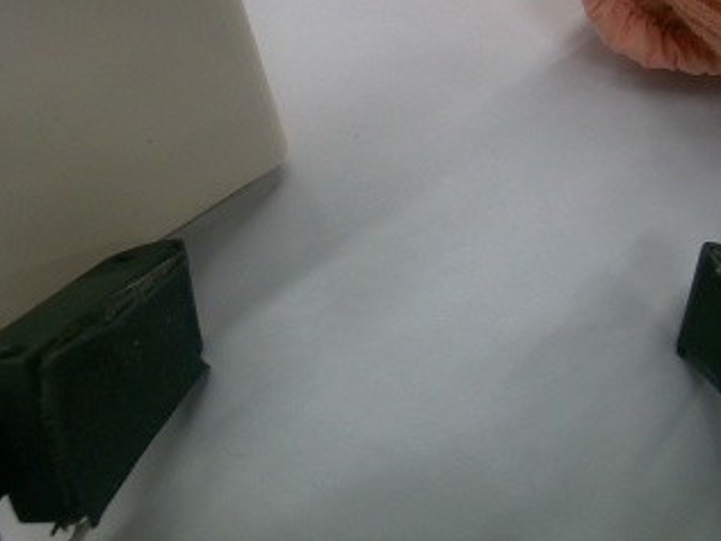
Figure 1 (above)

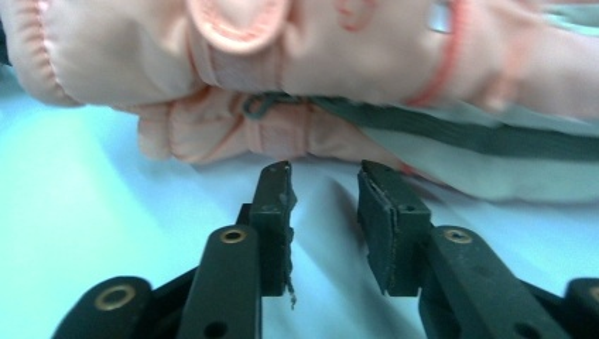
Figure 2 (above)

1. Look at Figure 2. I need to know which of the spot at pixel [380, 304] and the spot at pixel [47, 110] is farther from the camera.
The spot at pixel [47, 110]
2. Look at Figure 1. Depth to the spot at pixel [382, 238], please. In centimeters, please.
11 cm
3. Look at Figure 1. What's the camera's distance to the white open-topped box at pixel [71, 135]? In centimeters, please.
7 cm
